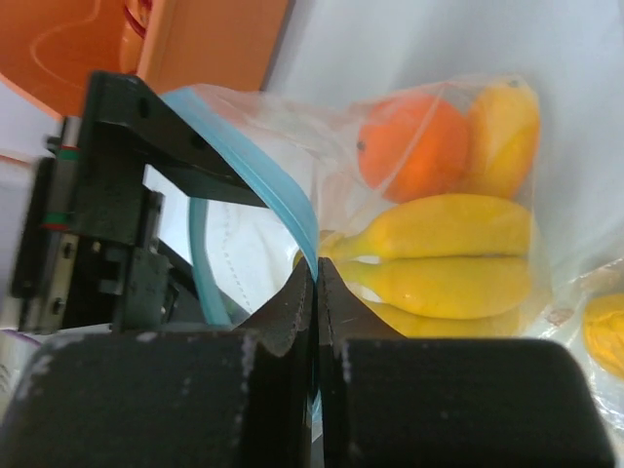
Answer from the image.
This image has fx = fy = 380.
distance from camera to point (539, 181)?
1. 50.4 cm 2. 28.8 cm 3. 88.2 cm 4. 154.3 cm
2
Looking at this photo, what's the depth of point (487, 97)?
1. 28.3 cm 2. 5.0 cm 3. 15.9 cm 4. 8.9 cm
1
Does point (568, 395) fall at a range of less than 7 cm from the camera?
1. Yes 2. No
1
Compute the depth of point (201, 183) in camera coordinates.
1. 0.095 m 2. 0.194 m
2
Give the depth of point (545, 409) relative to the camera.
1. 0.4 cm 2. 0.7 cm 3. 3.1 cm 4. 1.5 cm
3
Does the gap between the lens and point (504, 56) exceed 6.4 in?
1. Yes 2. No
1
